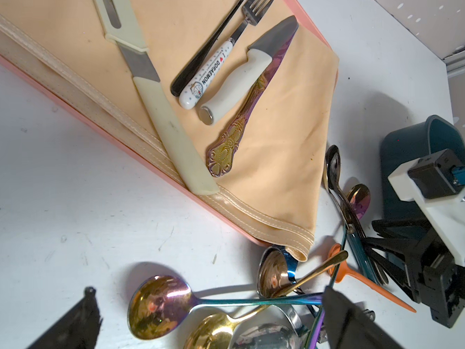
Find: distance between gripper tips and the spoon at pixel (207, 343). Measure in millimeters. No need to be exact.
about 112 mm

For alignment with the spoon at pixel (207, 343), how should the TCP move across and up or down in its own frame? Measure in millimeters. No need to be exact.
left by 4 mm / down by 104 mm

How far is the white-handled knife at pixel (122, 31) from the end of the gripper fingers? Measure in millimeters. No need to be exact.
about 185 mm

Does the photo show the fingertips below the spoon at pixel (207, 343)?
no

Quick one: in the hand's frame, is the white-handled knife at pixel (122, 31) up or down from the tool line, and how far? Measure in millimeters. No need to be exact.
up by 94 mm

